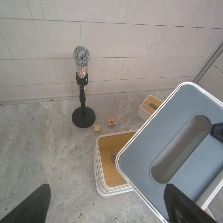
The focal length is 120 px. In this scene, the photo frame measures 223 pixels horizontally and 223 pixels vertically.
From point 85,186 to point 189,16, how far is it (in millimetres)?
754

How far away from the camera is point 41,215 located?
2.98 inches

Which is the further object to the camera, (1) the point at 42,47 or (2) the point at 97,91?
(2) the point at 97,91

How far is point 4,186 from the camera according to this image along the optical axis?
0.396 m

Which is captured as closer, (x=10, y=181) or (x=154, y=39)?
(x=10, y=181)

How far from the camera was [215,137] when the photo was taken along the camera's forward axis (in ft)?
0.656

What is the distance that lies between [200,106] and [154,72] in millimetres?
565

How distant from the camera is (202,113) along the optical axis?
204 millimetres

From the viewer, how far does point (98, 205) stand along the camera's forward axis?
0.401 metres

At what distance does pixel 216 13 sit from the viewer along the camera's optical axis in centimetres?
56.3

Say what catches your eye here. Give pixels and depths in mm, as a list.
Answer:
- microphone (81, 56): 380 mm

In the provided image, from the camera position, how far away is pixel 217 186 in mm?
181

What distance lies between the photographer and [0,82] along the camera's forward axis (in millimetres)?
552

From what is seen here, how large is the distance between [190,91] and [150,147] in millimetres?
108

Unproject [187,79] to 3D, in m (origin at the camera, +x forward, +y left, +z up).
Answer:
(0.828, -0.493, 0.192)

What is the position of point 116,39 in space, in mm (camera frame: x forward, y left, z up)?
(540, -20, 283)

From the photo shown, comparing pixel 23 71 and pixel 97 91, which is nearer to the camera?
pixel 23 71

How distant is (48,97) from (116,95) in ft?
1.219
